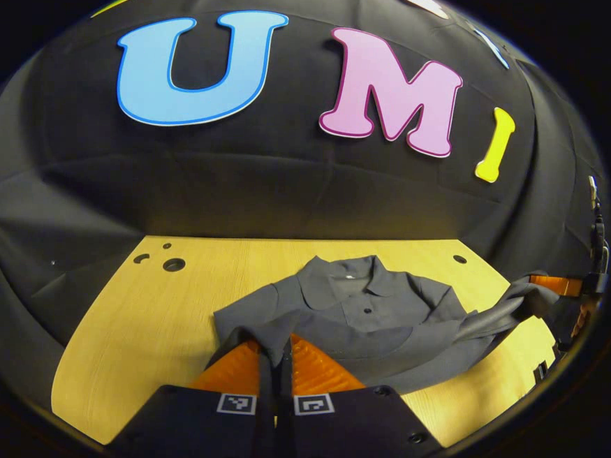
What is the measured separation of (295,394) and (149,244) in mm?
584

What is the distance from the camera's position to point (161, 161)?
0.362 m

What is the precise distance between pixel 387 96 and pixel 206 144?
38.4 centimetres

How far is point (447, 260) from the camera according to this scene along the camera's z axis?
0.610m

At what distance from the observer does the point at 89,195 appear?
1.115 feet

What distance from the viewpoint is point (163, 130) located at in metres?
0.318

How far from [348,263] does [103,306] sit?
1.815 feet

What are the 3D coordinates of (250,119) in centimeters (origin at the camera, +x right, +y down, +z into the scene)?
(-9.4, -23.0, 35.8)

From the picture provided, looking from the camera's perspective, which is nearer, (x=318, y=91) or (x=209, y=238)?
(x=318, y=91)

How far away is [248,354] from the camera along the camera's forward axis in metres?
0.106

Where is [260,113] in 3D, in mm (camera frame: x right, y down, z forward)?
(-74, -242, 355)

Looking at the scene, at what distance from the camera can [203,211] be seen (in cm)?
48.4

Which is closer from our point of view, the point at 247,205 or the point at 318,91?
the point at 318,91

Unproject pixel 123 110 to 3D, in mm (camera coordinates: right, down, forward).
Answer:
(-325, -262, 253)

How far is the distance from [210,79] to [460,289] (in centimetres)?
78.8

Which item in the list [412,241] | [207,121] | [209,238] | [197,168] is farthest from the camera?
[412,241]

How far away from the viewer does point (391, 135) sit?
428mm

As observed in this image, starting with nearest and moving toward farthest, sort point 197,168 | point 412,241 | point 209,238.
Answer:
point 197,168 → point 209,238 → point 412,241

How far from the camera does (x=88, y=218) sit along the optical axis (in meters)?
0.369

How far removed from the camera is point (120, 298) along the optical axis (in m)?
0.302

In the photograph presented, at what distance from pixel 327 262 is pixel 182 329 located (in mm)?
344

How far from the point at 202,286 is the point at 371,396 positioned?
15.95 inches

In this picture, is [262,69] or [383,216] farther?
[383,216]
